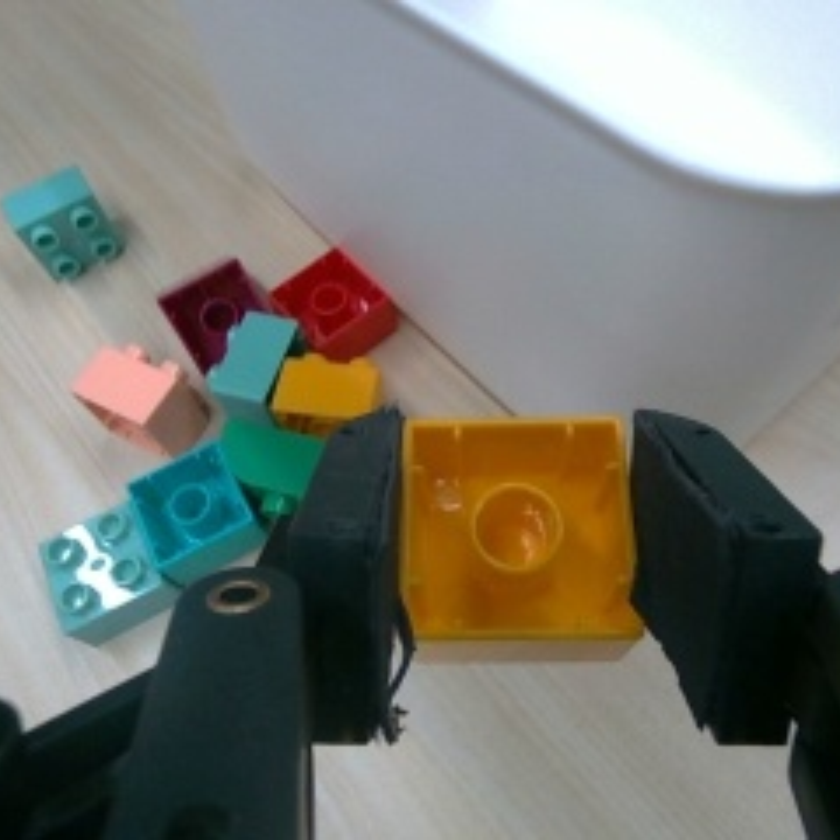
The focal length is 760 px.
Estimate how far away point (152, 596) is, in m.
0.229
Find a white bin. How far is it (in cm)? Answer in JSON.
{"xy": [638, 187], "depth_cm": 12.7}
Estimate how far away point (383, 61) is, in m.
0.161
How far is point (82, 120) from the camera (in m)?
0.349
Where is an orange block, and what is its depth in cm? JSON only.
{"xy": [134, 393], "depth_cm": 24.2}
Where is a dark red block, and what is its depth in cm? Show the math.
Location: (330, 295)
Endpoints: (304, 271), (370, 344)
Size in the image = sqrt((370 - 304)^2 + (344 - 271)^2) = 98 px
True size: about 3.6 cm
Depth = focal length * true size / size in the image = 760 * 3.6 / 98 = 27.9 cm
